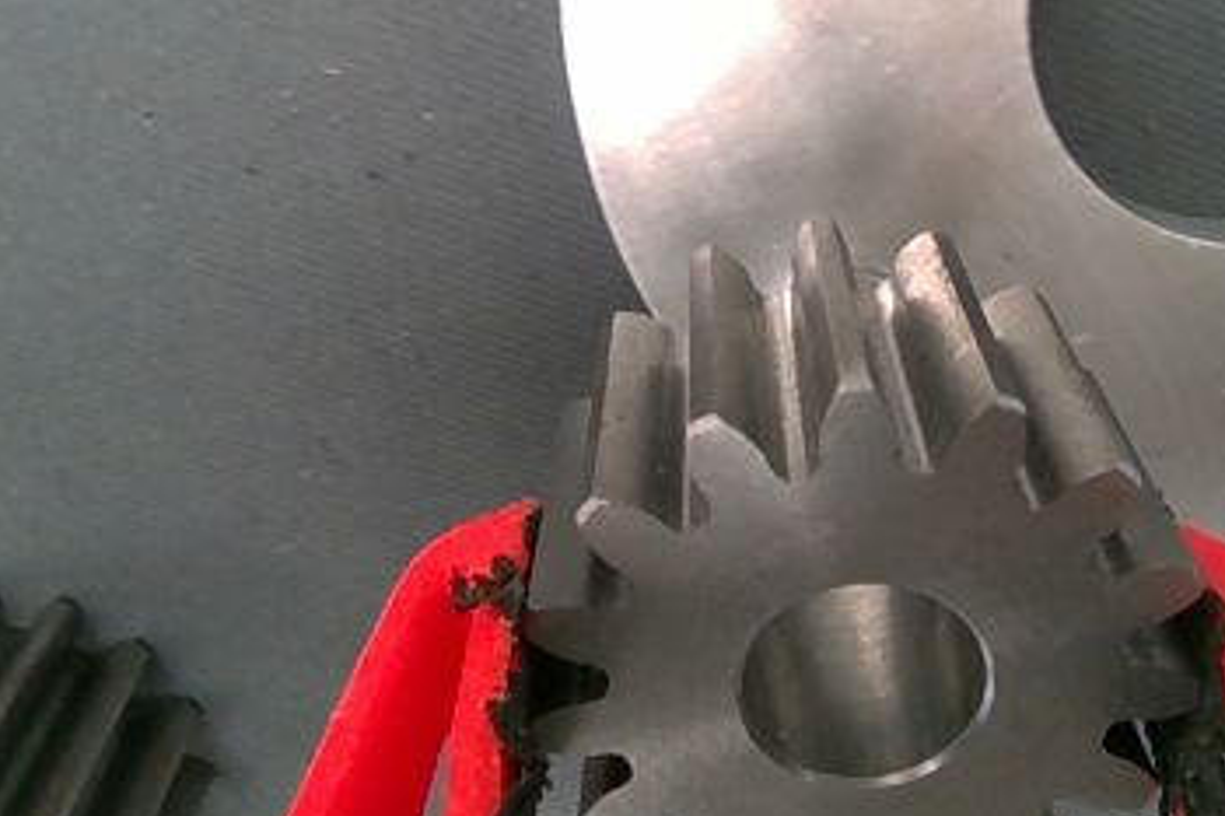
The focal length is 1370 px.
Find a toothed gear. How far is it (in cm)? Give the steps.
Location: (866, 562)
Opposite edges: (537, 574), (1195, 574)
Apparent size = 1195 - 537 = 658 px
Actual size: about 3.9 cm
Depth = focal length * actual size / apparent size = 1370 * 3.9 / 658 = 8.1 cm
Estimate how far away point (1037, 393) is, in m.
0.09
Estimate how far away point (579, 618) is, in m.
0.08
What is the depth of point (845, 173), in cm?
13.5
